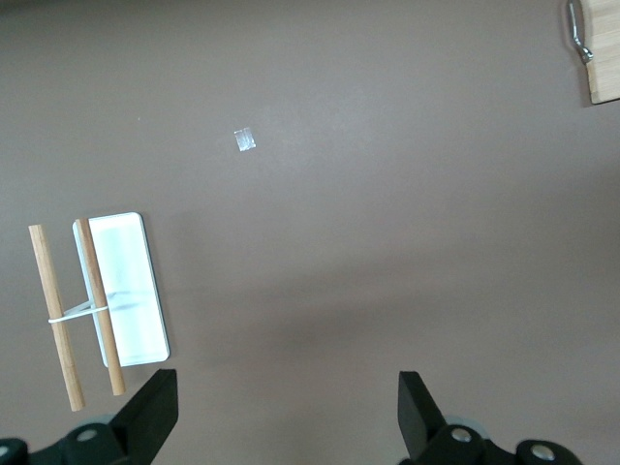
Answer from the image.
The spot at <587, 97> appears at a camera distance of 54.6 centimetres.
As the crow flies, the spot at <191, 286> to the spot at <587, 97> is 65.7 centimetres.
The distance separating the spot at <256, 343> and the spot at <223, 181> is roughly 25.7 centimetres.
